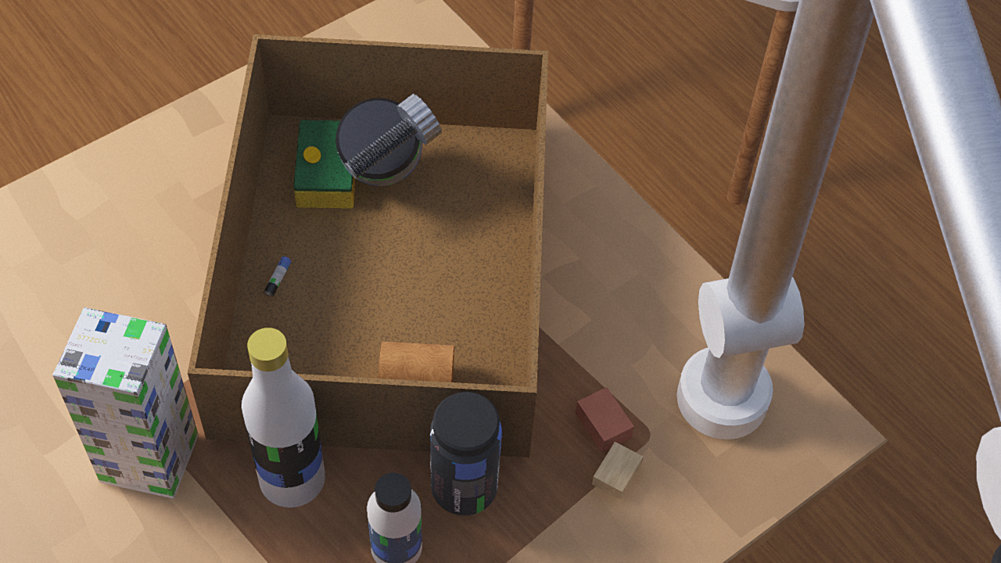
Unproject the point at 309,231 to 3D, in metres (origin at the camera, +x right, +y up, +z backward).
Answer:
(-0.195, 0.051, -1.460)

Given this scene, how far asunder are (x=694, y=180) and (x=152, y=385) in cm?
133.1

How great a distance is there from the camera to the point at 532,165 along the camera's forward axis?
4.986ft

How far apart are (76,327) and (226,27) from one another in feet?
4.626

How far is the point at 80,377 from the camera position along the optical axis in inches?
44.83

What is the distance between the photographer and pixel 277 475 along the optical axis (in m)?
1.239

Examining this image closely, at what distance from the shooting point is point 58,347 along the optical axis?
1.377 metres

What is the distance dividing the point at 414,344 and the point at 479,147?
286 mm

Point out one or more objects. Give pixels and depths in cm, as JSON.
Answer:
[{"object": "coin", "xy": [312, 155], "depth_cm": 146.6}, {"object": "block", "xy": [604, 419], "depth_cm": 132.6}]

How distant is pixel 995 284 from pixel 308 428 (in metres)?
0.626

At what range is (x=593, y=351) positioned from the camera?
4.578 ft

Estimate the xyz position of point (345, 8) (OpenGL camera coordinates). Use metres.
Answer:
(-0.273, 0.480, -2.520)

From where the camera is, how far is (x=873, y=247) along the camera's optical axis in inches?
89.20

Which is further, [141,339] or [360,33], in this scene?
[360,33]

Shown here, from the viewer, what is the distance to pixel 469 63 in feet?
4.812

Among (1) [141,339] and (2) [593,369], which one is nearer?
(1) [141,339]

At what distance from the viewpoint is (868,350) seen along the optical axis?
84.89 inches
